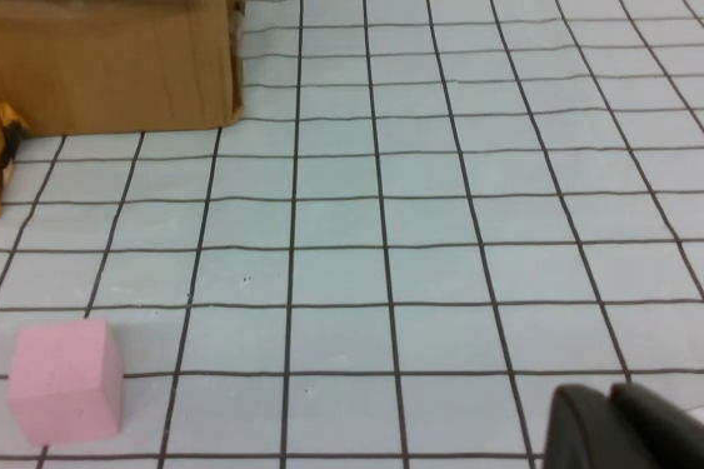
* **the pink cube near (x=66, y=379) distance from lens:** 31.2 centimetres
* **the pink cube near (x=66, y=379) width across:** 5.2 centimetres
